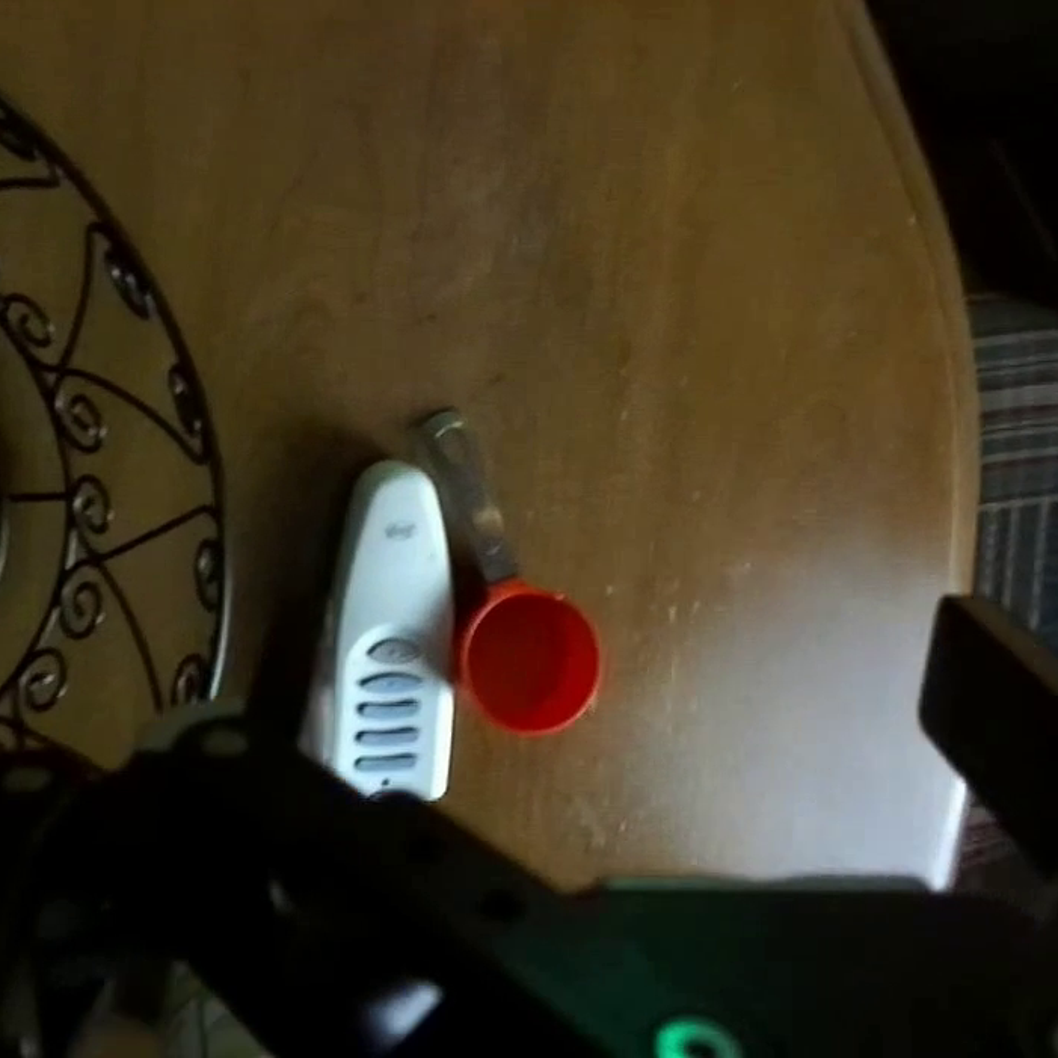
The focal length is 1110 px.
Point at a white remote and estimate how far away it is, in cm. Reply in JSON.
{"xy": [382, 690], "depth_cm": 40.6}
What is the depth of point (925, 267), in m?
0.452
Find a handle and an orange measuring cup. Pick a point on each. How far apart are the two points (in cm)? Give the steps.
Handle: pixel (449, 449), depth ≈ 41.4 cm
Orange measuring cup: pixel (530, 645), depth ≈ 40.6 cm
Gap in the image plane ≈ 7.8 cm
Depth gap = 41.4 - 40.6 = 0.8 cm
Straight-line distance = √(gap in the image plane² + depth gap²) = √(7.8² + 0.8²) = 7.8 cm
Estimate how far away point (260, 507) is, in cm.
40.8
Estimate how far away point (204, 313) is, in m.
0.390
